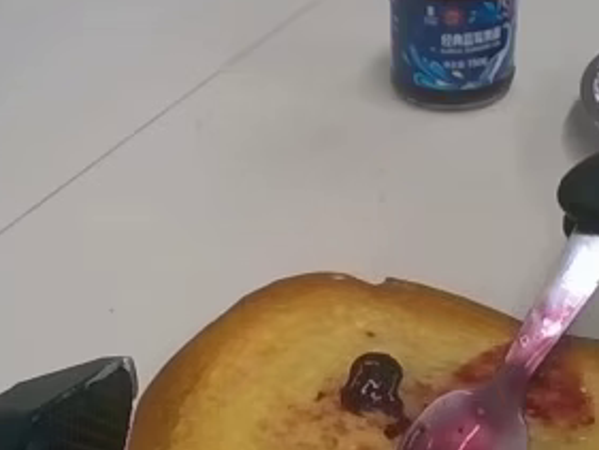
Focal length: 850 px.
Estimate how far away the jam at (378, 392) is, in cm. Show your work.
Real span ~ 1.6 cm
Edge pixels: (342, 392), (399, 392)
Span in pixels = 399 - 342 = 57 px
Distance from the camera = focal length * real span / span in pixels = 850 * 1.6 / 57 = 23.9 cm
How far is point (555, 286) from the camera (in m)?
0.223
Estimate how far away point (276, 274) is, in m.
0.304
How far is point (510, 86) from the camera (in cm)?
39.1
